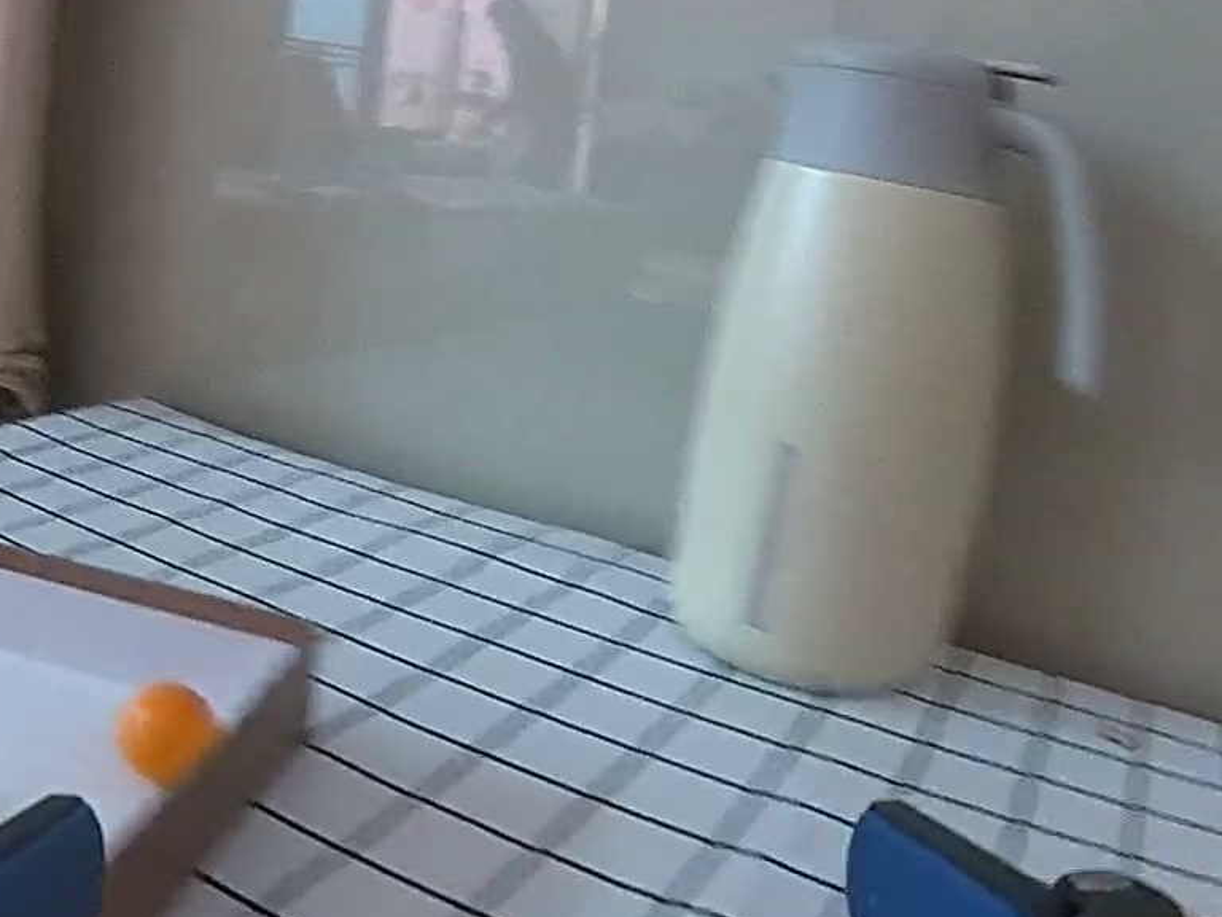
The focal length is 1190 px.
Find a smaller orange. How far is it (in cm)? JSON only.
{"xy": [159, 715], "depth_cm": 36.7}
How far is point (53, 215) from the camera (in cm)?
84.6
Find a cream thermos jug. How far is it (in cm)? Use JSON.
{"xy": [840, 449], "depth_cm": 46.0}
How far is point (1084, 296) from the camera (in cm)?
42.0
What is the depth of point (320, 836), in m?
0.37
